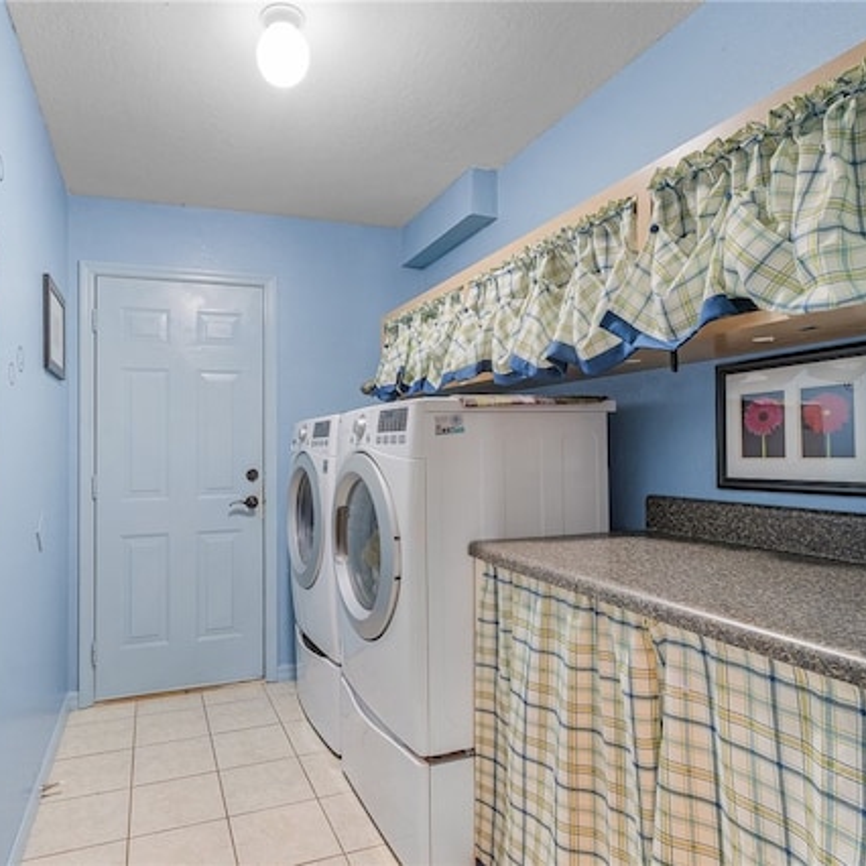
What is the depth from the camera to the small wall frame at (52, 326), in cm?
233.6
